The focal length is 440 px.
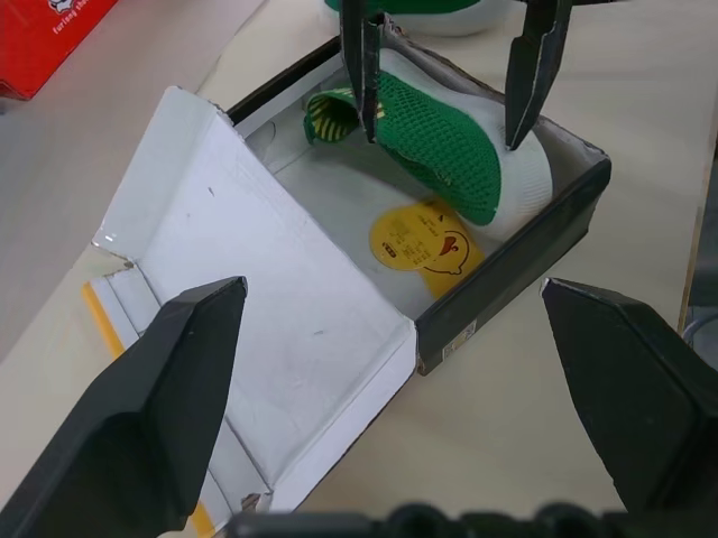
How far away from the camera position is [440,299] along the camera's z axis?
0.181m

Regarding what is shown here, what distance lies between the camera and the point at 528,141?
21.9cm

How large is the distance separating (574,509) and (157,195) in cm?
28.3

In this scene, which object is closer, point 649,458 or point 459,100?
point 649,458

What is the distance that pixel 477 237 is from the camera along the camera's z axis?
267 millimetres

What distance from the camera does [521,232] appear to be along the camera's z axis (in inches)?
7.64

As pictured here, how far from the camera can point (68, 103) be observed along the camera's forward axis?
0.378m

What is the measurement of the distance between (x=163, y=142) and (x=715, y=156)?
331 mm

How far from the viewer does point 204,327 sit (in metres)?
0.078

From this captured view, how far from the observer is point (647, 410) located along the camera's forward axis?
0.222 feet

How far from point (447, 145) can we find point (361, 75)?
0.187ft

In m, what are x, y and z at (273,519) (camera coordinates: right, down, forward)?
(-0.010, 0.028, 0.049)

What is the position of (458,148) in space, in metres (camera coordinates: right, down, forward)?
(0.050, -0.062, 0.222)

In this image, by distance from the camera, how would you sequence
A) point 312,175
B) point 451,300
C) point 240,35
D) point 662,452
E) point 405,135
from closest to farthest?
point 662,452 < point 451,300 < point 405,135 < point 312,175 < point 240,35

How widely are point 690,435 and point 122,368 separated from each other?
0.267 feet

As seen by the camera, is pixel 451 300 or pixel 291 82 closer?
pixel 451 300

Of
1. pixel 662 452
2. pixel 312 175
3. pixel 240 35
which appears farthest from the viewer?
pixel 240 35

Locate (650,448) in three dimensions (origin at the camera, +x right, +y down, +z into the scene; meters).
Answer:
(0.045, 0.028, 0.067)

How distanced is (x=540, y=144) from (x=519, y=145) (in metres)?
0.011

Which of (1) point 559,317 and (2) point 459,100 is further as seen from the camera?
(2) point 459,100

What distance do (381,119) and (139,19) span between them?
0.319 m

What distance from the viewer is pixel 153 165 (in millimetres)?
268

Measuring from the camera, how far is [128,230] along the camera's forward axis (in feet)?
0.949
